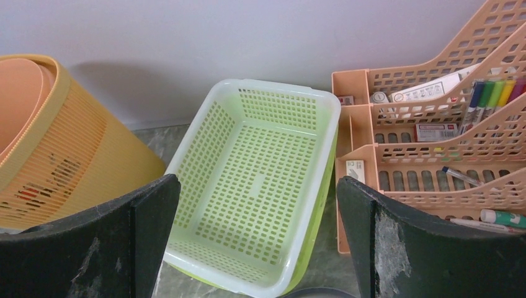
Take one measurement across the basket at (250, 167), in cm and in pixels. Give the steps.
Actual size ≈ 27.6 cm
Opposite edges: (169, 165), (323, 202)
Size in the image = sqrt((323 - 169)^2 + (202 - 165)^2) = 158 px
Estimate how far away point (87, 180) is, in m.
0.411
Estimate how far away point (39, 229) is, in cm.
7.4
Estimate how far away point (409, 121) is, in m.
0.509
